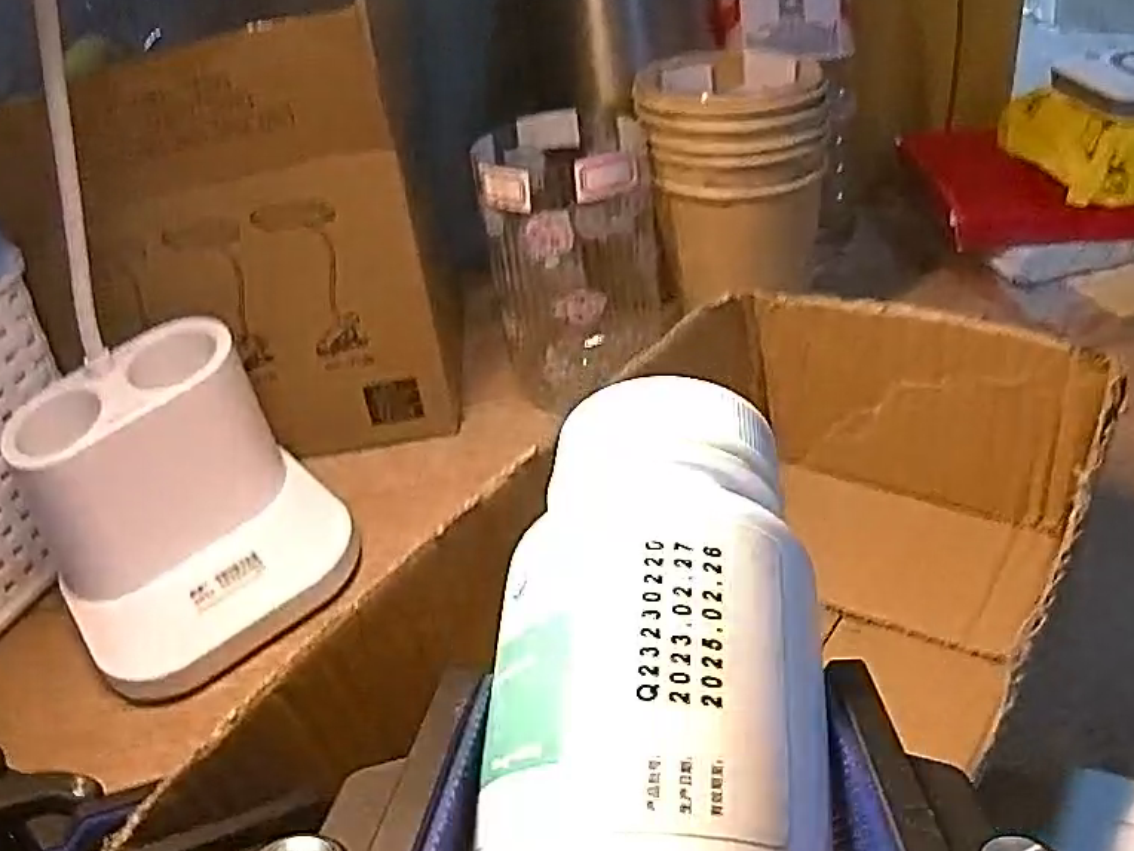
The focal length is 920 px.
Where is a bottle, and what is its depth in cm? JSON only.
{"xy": [653, 789], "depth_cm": 8.6}
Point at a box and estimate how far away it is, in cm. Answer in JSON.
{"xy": [250, 193], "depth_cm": 28.5}
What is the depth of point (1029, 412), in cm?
25.1
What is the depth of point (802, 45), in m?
0.362
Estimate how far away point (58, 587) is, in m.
0.296
